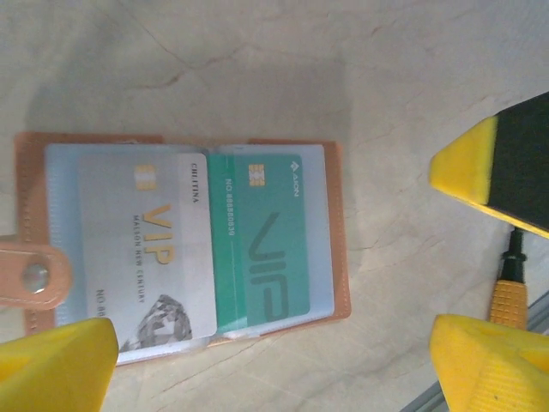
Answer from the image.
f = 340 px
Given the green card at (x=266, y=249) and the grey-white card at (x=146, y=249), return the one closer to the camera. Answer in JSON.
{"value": "grey-white card"}
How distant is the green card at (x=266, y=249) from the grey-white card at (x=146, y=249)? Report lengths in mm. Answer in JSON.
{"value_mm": 58}
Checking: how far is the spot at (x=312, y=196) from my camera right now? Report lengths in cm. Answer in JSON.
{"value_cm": 18}
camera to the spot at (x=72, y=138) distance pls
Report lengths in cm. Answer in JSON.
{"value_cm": 14}
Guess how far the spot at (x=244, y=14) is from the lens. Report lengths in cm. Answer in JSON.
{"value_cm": 18}
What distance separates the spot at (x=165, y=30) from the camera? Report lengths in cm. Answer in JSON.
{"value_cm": 16}
